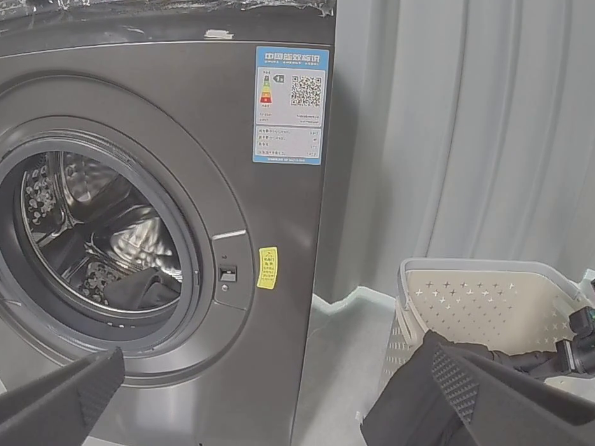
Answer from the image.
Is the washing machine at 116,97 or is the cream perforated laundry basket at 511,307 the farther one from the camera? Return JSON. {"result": "cream perforated laundry basket"}
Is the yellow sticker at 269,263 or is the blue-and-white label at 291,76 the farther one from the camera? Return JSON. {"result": "yellow sticker"}
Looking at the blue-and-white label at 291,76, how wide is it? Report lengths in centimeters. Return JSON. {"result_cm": 6.7}
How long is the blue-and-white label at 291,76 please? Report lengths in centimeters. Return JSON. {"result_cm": 10.9}
